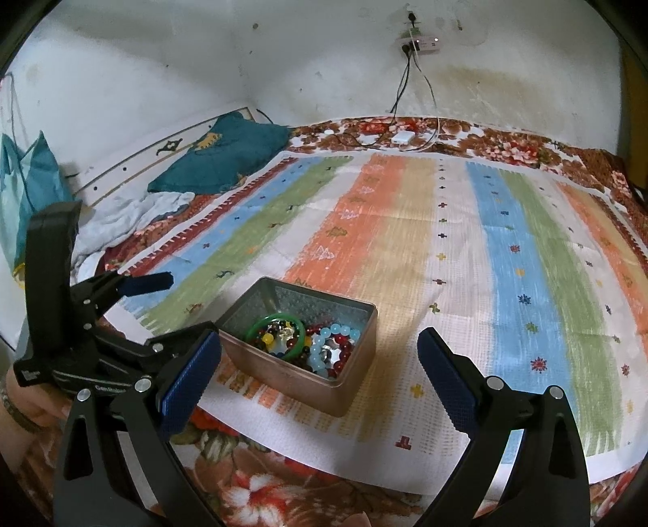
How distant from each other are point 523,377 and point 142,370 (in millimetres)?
329

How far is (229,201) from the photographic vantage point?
68.8 cm

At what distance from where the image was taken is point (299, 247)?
441 millimetres

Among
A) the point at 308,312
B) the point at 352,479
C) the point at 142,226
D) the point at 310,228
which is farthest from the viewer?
the point at 142,226

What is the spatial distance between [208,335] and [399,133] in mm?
1071

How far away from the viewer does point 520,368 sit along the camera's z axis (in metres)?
0.190

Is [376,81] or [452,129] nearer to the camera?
[452,129]

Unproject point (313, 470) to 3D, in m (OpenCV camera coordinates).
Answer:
(-0.009, 0.177, 0.162)

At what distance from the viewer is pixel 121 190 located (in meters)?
0.683

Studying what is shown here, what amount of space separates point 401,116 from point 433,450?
1206mm

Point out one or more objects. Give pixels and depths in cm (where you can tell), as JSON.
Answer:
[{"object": "pale blue bead bracelet", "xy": [320, 357]}, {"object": "green bangle", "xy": [265, 322]}, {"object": "open metal tin", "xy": [327, 397], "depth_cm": 18.1}, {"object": "floral bedspread", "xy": [263, 487]}, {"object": "striped cloth", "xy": [506, 284], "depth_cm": 28.8}]

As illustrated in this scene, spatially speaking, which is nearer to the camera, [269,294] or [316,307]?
[316,307]

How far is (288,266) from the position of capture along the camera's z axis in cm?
40.2

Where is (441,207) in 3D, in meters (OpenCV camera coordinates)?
(0.249, -0.122, 0.472)

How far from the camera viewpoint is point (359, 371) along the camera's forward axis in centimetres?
20.7

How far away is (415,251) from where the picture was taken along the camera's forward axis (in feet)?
1.248

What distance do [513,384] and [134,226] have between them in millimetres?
930

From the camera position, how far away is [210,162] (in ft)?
2.604
